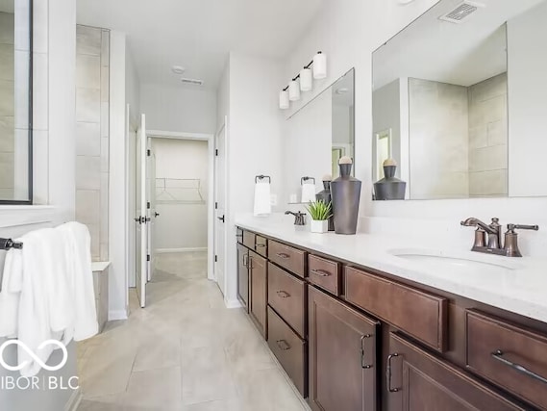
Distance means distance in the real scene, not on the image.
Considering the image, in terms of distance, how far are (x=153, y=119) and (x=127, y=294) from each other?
7.45 feet

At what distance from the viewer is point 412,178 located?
160 cm

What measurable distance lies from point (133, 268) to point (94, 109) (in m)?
1.98

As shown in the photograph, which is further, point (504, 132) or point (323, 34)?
point (323, 34)

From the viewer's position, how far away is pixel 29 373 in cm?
89

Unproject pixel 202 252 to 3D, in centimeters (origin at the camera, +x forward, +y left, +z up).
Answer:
(660, 155, -103)

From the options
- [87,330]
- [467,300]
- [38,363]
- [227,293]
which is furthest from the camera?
[227,293]

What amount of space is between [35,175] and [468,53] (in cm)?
192

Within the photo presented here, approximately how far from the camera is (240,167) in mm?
3206

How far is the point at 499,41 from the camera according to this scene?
1189 millimetres

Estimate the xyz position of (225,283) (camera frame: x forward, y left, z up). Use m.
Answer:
(3.27, 0.52, -0.84)

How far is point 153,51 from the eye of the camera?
320 cm

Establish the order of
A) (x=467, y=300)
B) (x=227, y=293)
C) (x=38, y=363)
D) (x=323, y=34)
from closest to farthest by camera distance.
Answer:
(x=467, y=300) < (x=38, y=363) < (x=323, y=34) < (x=227, y=293)

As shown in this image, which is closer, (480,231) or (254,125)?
(480,231)

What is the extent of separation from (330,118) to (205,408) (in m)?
2.09

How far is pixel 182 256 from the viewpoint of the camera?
615cm

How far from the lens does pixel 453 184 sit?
4.53 ft

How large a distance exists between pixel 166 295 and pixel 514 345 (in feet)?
11.4

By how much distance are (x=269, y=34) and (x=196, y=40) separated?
28.7 inches

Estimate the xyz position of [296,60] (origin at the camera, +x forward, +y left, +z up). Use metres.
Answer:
(3.05, -0.23, 1.46)

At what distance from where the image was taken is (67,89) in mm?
1416

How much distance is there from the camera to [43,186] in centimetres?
128

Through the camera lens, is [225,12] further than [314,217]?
Yes
